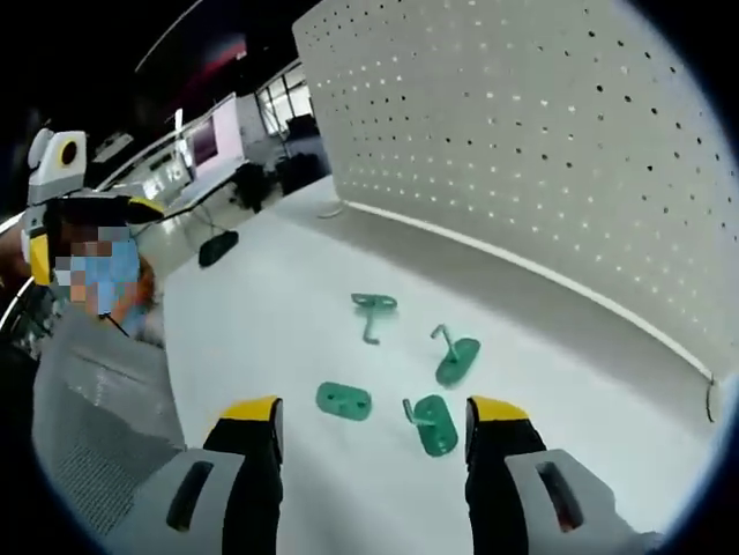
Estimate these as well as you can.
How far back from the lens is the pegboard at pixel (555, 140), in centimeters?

The camera sees the pegboard at pixel (555, 140) at a depth of 13.5cm.

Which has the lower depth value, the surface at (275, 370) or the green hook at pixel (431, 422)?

In the depth comparison of the surface at (275, 370) and the green hook at pixel (431, 422), the closer one is the green hook at pixel (431, 422).

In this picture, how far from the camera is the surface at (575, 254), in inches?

Seen from the camera, the surface at (575, 254) lies at a depth of 7.1in.

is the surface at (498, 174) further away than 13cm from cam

yes

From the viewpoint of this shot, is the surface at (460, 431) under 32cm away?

yes

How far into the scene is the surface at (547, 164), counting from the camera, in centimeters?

Along the camera's viewing axis, the surface at (547, 164) is 15.5cm out.

